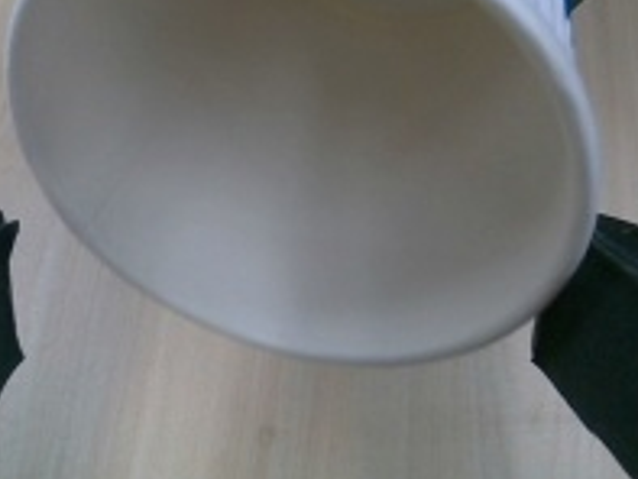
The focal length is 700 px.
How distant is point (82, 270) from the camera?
22.2cm

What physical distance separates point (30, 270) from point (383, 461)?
0.125 m

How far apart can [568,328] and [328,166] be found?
0.125ft

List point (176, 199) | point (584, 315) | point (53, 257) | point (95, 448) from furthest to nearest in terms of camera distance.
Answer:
point (53, 257) → point (95, 448) → point (176, 199) → point (584, 315)

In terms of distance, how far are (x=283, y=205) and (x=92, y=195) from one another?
0.097 feet

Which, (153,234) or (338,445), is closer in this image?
(153,234)

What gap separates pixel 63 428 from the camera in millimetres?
202

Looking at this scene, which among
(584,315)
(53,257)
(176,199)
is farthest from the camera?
(53,257)

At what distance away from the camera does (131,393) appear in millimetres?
210

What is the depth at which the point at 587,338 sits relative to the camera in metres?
0.084

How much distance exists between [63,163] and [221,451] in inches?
5.50

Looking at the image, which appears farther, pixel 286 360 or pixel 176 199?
pixel 286 360

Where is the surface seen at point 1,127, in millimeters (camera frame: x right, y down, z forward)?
(-115, -40, 238)

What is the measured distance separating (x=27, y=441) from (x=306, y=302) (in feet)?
0.421

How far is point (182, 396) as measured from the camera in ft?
0.697

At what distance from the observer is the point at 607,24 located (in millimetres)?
309

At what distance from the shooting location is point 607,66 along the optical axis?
0.299 meters

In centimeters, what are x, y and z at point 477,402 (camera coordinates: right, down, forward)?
(4.8, 5.0, 23.0)

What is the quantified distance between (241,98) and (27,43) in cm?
3.6

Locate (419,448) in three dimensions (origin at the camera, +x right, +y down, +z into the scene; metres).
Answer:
(0.029, 0.062, 0.220)

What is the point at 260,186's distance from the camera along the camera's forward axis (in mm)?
102

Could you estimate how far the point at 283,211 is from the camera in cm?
10.3
